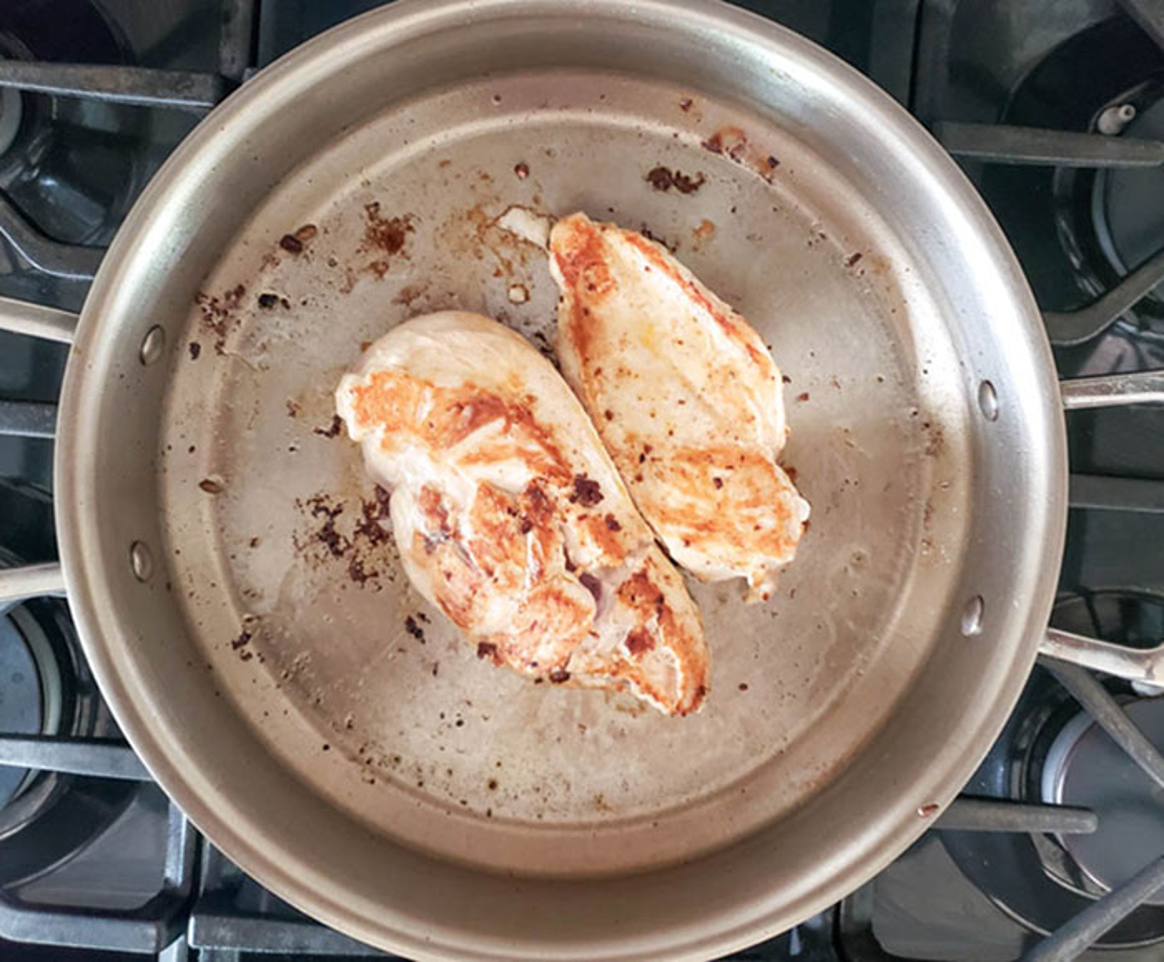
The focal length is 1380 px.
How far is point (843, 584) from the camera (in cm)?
53.3
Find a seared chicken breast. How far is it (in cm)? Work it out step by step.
Position in the image: (519, 512)
Endpoints: (383, 339), (675, 711)
Apparent span = √((675 − 383)² + (711 − 339)²) = 473 px
Real span ≈ 16.5 cm
Distance from the camera = focal length × real span ÷ apparent span = 1380 × 16.5 ÷ 473 = 48.1 cm
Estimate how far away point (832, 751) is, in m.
0.529
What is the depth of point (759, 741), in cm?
52.9
